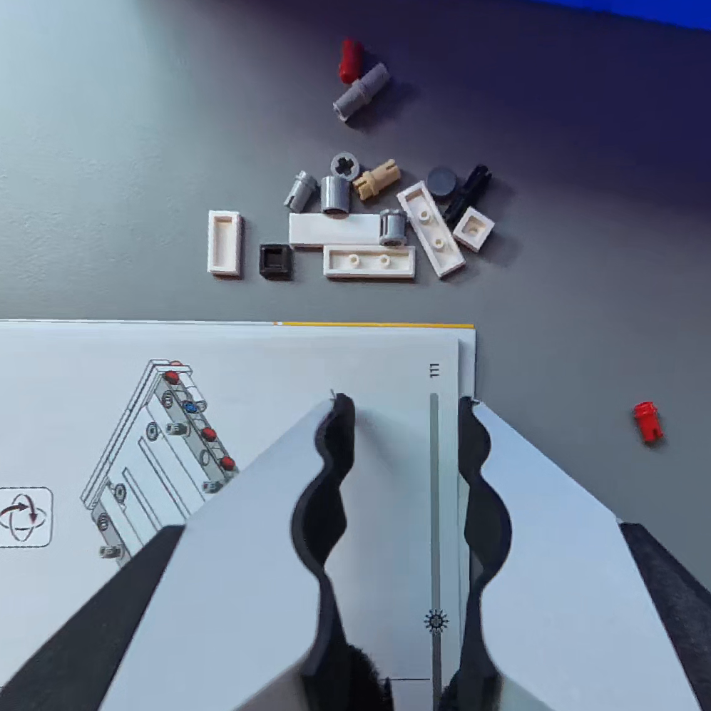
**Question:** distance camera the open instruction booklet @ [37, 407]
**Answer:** About 16.5 cm.

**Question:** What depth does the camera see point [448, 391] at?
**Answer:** 15.3 cm.

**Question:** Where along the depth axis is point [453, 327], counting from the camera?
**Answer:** Roughly 15.5 cm.

